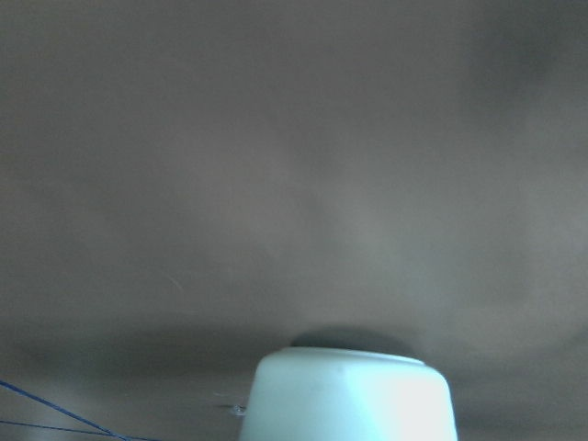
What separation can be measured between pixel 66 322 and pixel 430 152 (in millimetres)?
144

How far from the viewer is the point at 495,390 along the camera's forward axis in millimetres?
161

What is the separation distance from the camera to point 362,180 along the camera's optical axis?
0.077 m

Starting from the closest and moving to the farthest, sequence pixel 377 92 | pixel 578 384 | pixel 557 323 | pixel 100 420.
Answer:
pixel 377 92, pixel 557 323, pixel 578 384, pixel 100 420

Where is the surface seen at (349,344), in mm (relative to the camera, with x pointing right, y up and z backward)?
(18, -40, -140)

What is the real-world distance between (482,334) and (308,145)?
0.282ft

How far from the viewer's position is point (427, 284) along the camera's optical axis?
10.4 cm

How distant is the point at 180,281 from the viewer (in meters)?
0.119

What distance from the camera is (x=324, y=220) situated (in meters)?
0.089

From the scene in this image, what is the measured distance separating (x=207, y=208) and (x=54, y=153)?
30 millimetres

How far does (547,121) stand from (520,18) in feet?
0.059

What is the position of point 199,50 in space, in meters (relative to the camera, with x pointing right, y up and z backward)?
(-0.013, 0.024, -0.060)

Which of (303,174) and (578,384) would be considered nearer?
(303,174)

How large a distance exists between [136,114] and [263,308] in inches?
2.83

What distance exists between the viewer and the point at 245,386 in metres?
0.196

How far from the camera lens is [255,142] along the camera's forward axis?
0.073 m

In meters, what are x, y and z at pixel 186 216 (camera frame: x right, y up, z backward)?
(-0.024, 0.001, -0.093)

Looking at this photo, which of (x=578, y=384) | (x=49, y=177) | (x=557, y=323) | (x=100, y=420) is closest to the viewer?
(x=49, y=177)

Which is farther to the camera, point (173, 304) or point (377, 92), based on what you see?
point (173, 304)

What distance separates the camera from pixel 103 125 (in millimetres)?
74

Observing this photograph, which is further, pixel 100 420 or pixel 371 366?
pixel 100 420

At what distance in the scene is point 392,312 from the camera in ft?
0.389
